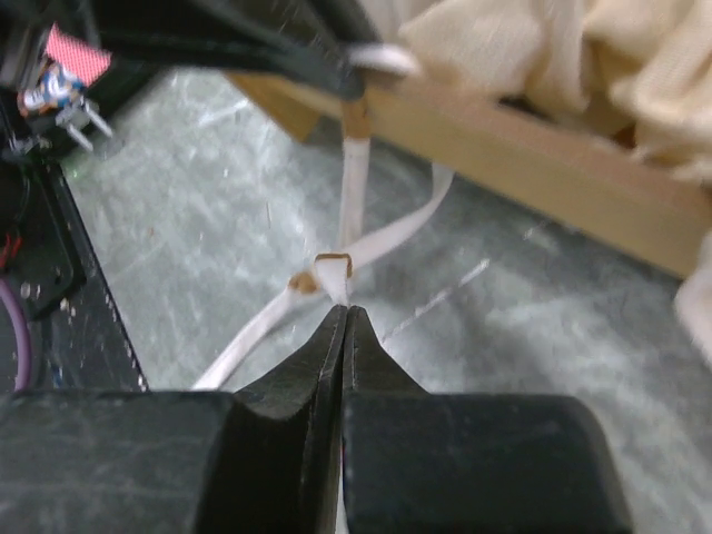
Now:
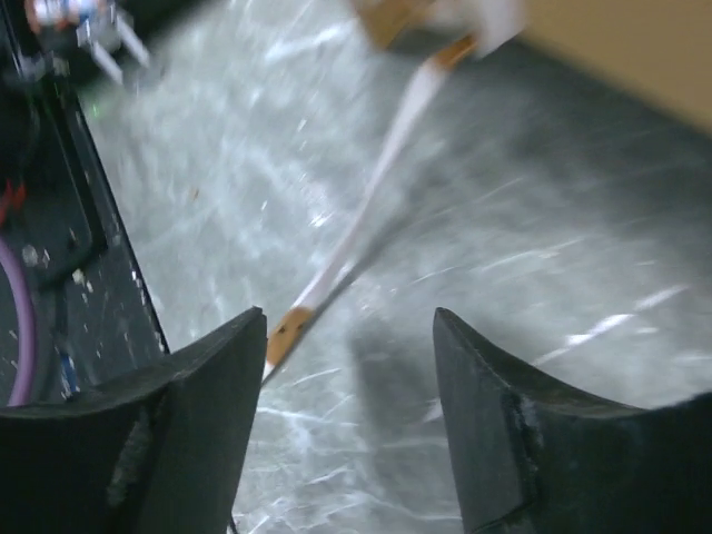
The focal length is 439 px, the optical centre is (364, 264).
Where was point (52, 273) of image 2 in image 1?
[43, 303]
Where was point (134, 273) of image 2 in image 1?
[107, 297]
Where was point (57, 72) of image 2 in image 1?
[41, 146]
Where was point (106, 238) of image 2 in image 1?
[84, 272]
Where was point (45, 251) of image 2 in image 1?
[38, 287]
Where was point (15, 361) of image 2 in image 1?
[14, 375]
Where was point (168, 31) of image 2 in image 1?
[127, 110]
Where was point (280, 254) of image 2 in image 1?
[214, 271]
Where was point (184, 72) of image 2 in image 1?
[139, 140]
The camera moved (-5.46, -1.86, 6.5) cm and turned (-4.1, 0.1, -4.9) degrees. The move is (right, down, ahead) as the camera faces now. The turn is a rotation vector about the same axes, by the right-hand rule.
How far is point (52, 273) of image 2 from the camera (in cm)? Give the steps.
Match in image 1: (43, 303)
Lens distortion: small
Without the rotation = (43, 303) rotated by (4.1, -0.1, 4.9) degrees = (42, 244)
Disparity in y = 244 - 273 = -29 px
Pixels from centre = 244 - 264 = -20 px
Depth = (focal length · move down - pixels from centre · move ahead) / disparity = (439 · (-1.86) - (-20) · 6.5) / (-29) = (-816.54 - (-130)) / (-29) = -686.54 / (-29) = 23.7 cm
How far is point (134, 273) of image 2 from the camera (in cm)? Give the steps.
Match in image 1: (107, 297)
Lens distortion: small
Without the rotation = (107, 297) rotated by (4.1, -0.1, 4.9) degrees = (106, 243)
Disparity in y = 243 - 273 = -30 px
Pixels from centre = 243 - 264 = -21 px
Depth = (focal length · move down - pixels from centre · move ahead) / disparity = (439 · (-1.86) - (-21) · 6.5) / (-30) = (-816.54 - (-136.5)) / (-30) = -680.04 / (-30) = 22.7 cm
